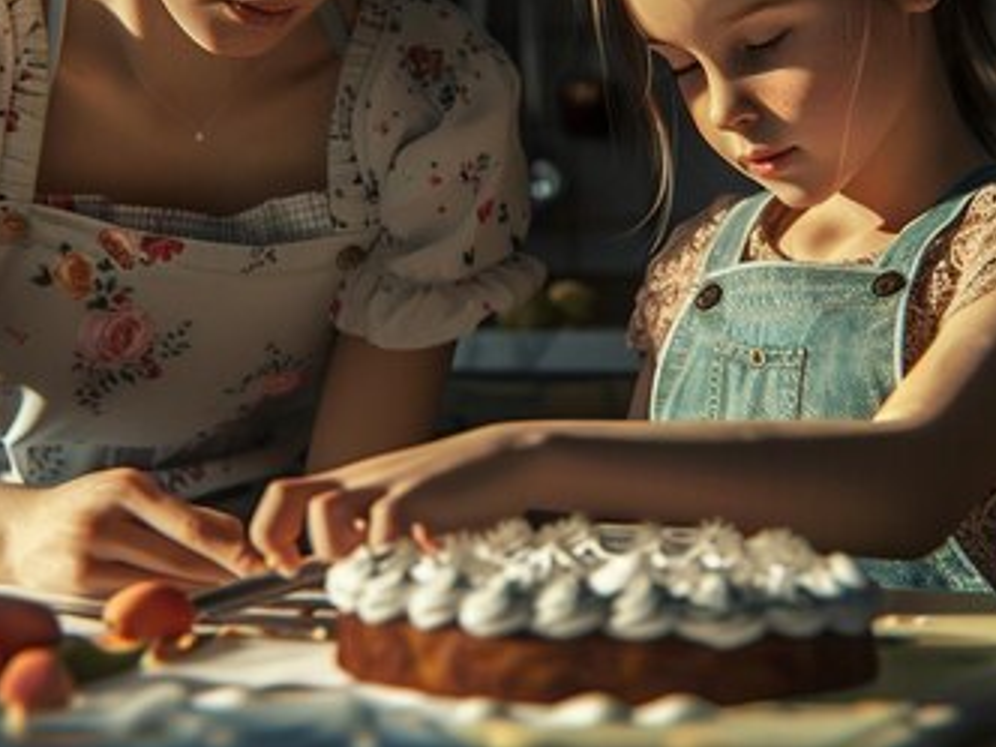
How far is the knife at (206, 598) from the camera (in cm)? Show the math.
Edges: (55, 611), (326, 572)
Physical span across the line of sight ~ 11.2 cm
Span in the image = sqrt((326 - 55)**2 + (611 - 572)**2) = 274 px
Focal length ~ 2280 px
Depth = focal length * physical span / span in the image = 2280 * 11.2 / 274 = 93.2 cm
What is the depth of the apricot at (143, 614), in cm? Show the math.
Edges: (102, 614), (196, 614)
Physical span across the line of sight ~ 3.4 cm
Span in the image = 196 - 102 = 94 px
Depth = focal length * physical span / span in the image = 2280 * 3.4 / 94 = 82.5 cm
